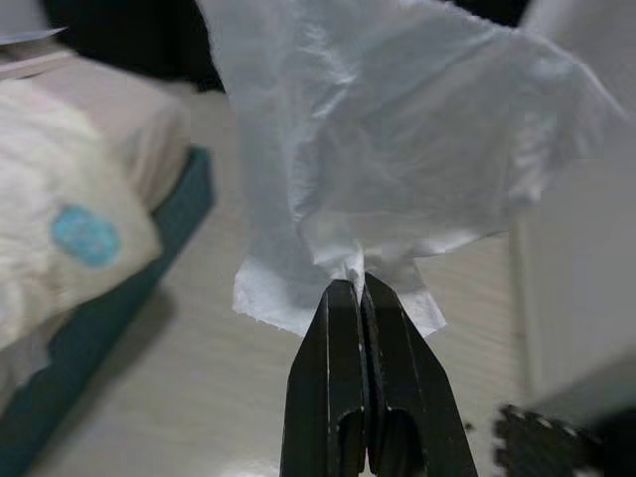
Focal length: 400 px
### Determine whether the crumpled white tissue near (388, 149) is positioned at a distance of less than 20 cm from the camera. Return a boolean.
true

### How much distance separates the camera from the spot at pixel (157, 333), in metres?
Close to 0.893 m.

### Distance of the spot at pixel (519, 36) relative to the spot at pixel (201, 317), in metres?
Somewhere around 0.930 m.

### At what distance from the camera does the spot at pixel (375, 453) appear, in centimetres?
7.0 cm, roughly.

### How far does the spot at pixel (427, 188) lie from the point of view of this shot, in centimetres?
About 10.0 cm.

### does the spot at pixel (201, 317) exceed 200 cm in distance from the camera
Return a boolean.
false

